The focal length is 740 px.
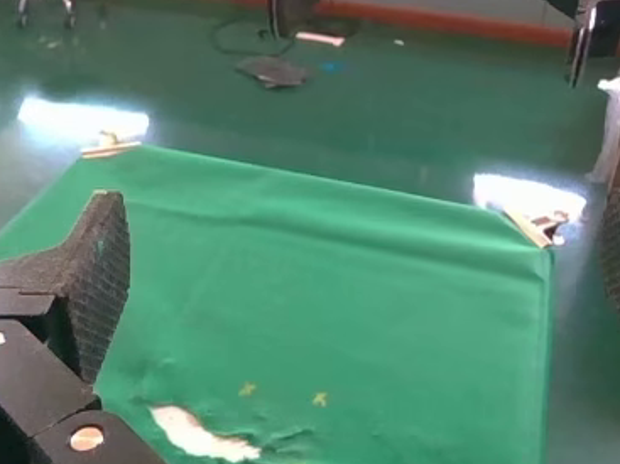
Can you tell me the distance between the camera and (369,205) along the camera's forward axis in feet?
2.911

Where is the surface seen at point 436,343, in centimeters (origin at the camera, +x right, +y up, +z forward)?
(12.1, -10.6, 71.1)

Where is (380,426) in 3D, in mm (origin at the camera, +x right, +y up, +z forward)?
(60, -163, 634)

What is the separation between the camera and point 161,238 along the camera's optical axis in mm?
831

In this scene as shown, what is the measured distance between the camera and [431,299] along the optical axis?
759mm

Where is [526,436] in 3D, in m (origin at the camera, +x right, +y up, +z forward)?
(0.183, -0.172, 0.632)

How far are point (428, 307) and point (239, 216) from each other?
250 millimetres

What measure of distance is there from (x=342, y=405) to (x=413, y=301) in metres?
0.153

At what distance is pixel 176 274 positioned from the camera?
783 millimetres

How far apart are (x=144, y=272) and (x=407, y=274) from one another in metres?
0.278

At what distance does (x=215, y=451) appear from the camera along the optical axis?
2.003 feet

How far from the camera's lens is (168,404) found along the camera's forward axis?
2.122 ft

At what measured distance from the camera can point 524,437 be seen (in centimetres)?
63.0

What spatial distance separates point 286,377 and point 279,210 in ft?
0.842

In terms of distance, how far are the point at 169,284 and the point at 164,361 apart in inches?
4.20

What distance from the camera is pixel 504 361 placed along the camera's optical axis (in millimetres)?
696

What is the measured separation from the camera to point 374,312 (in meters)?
0.742

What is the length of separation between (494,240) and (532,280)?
0.241 feet
